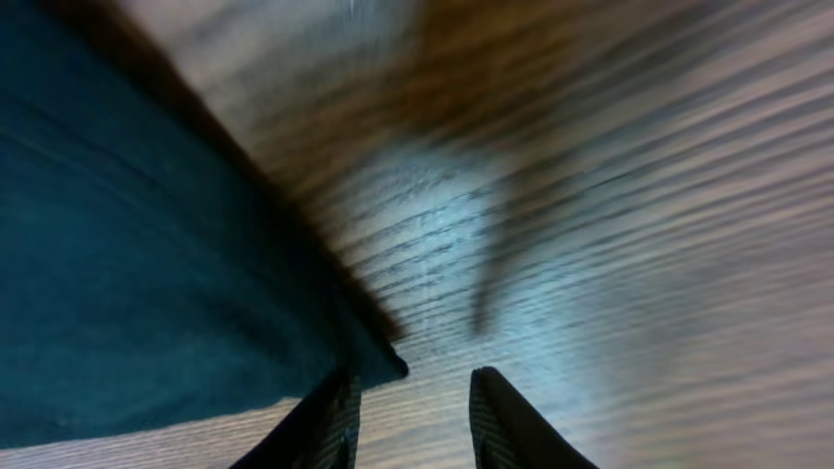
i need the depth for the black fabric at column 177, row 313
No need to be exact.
101 mm

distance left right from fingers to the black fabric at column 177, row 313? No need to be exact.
Left: 57 mm

